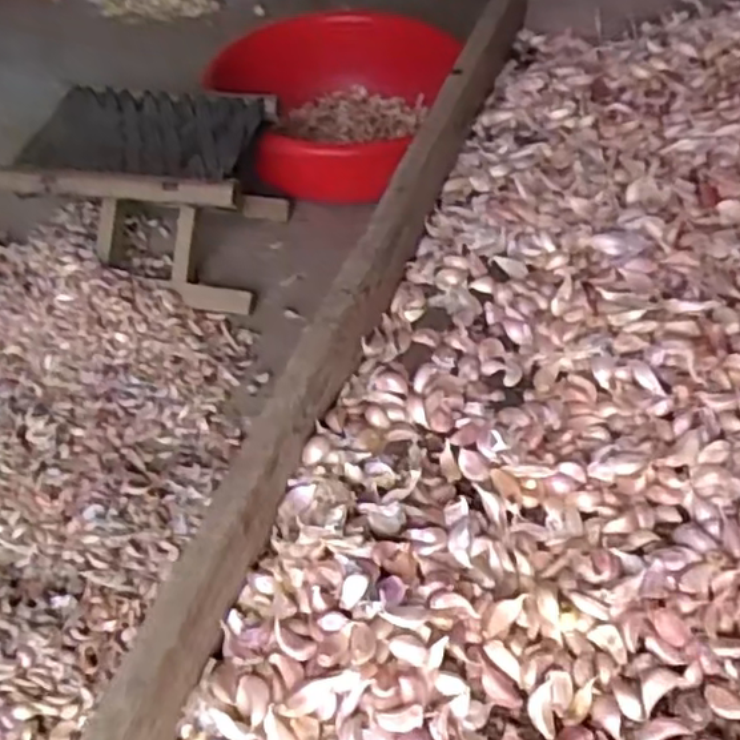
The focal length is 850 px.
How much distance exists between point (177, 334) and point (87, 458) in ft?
0.636

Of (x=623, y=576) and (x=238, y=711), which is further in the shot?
(x=623, y=576)

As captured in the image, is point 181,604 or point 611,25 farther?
point 611,25

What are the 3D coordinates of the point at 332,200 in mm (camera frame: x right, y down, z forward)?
(-53, -235, 1177)

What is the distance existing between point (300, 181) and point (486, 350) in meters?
0.660

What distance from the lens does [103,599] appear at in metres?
0.738

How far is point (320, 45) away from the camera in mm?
1328

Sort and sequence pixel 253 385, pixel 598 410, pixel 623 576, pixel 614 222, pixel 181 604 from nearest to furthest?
pixel 181 604 < pixel 623 576 < pixel 598 410 < pixel 614 222 < pixel 253 385

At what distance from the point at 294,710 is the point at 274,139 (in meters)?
0.843

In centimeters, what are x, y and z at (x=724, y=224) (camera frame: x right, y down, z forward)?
(24.6, -10.1, 59.0)

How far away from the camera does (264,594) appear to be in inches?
16.16

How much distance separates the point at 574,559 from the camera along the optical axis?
0.438m

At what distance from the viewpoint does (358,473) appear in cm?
44.8

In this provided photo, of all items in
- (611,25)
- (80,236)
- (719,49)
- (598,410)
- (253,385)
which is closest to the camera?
(598,410)

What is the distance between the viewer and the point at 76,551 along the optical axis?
785 mm

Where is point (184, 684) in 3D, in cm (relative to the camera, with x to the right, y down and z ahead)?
(-8.2, 13.9, 37.3)

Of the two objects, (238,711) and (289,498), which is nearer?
(238,711)

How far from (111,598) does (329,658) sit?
0.432 m

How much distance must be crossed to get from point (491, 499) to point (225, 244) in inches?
29.62

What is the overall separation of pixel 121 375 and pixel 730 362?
2.221ft

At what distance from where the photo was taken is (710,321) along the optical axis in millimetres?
519

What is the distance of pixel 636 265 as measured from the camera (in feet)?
1.861

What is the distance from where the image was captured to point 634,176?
629 millimetres
